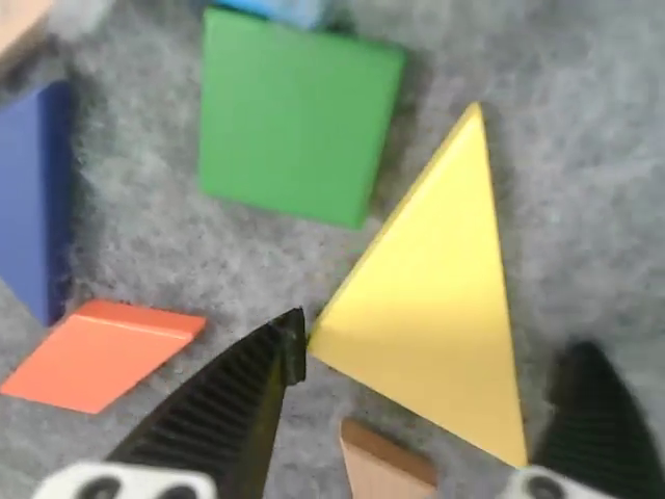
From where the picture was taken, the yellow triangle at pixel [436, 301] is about 10.5 centimeters away.
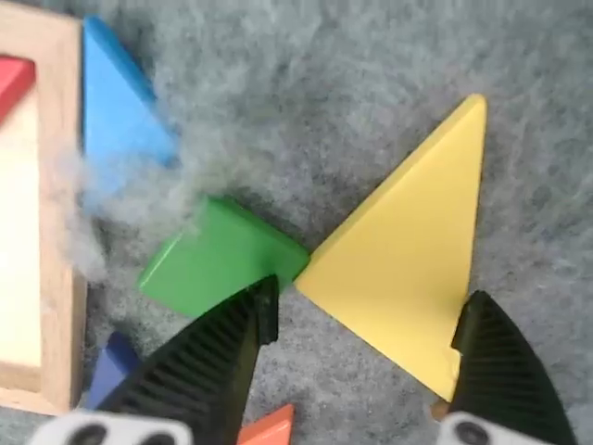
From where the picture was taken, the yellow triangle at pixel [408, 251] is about 11.3 centimeters away.
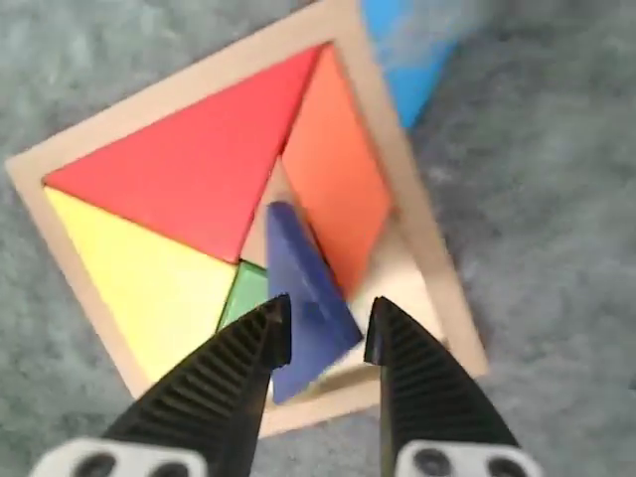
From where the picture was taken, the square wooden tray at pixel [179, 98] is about 13.5 centimeters away.
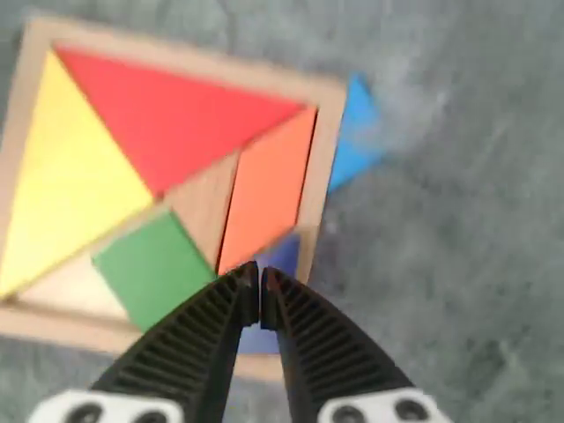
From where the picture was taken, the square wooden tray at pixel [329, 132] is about 15.5 centimeters away.
